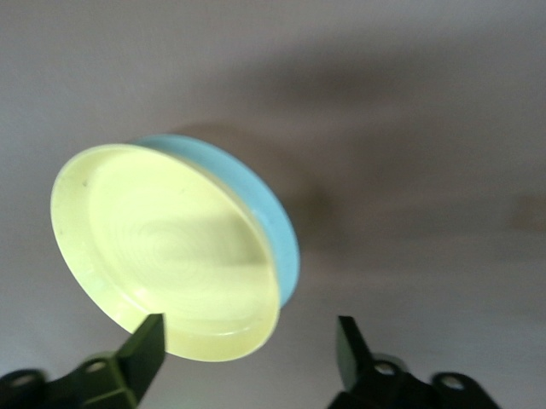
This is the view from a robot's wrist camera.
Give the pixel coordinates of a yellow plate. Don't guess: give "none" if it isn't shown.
<162, 246>
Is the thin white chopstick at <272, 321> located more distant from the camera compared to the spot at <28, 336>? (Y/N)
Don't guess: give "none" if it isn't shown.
none
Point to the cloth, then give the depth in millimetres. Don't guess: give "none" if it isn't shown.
none
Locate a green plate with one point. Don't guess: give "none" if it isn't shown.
<269, 209>
